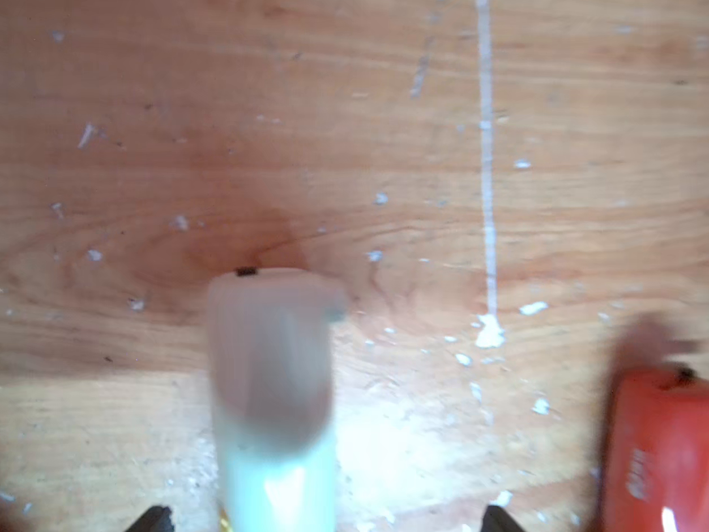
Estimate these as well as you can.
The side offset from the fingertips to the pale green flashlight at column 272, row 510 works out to 1.4 centimetres left.
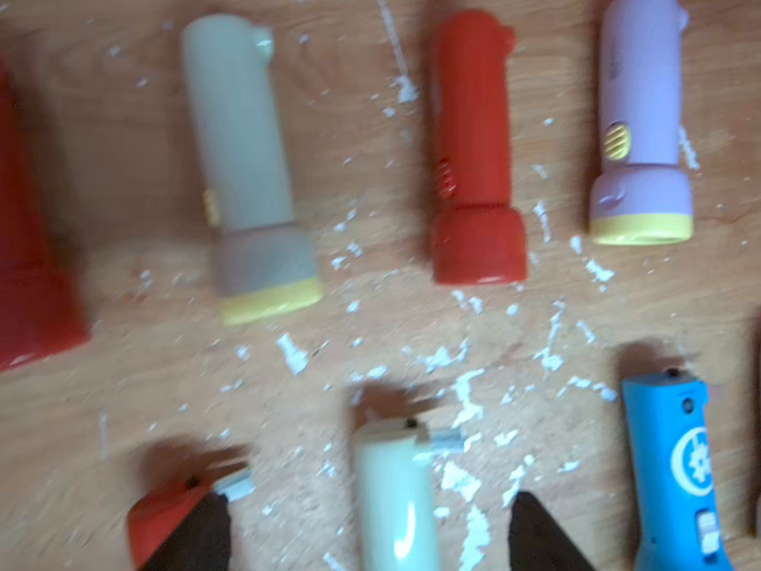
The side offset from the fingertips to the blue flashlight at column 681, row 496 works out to 16.1 centimetres right.
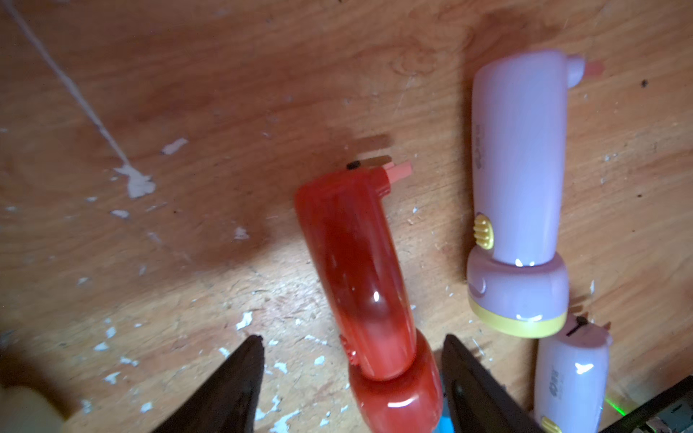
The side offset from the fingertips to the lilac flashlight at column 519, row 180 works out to 7.8 centimetres right.
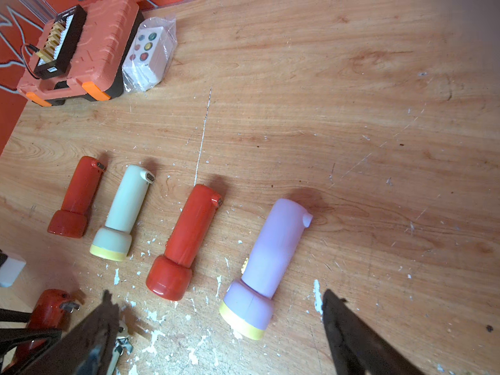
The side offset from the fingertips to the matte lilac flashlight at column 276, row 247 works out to 5.4 centimetres right.
